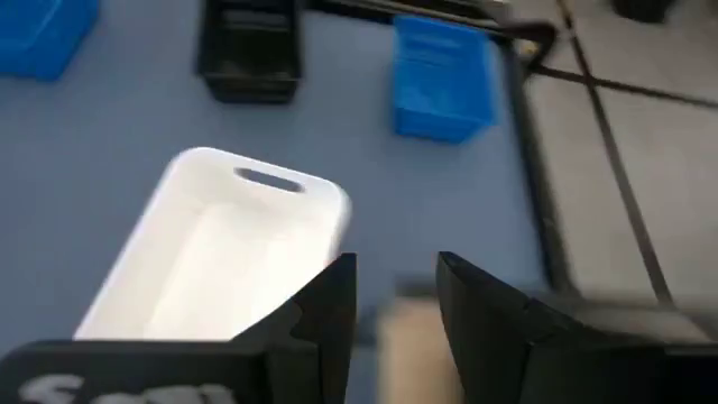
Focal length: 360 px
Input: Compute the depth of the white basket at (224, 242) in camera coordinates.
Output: Roughly 0.344 m.
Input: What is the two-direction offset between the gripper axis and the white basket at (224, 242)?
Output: Left: 0.140 m and down: 0.100 m.
